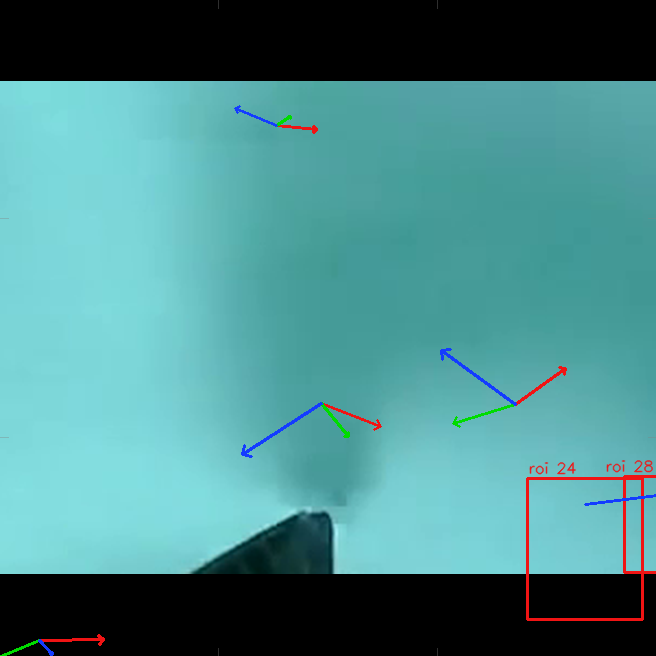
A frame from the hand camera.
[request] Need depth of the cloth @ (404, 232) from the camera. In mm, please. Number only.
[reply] 133
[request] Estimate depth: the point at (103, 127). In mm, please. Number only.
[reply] 138
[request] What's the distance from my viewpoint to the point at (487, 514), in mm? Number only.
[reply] 134
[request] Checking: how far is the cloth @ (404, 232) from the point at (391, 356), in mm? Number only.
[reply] 17
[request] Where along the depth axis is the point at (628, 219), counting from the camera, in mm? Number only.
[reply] 127
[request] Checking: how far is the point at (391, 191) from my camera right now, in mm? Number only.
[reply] 132
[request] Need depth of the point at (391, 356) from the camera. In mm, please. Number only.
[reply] 137
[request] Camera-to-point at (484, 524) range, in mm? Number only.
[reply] 135
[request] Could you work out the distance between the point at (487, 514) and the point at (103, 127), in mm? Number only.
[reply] 74
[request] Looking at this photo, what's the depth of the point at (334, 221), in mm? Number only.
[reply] 135
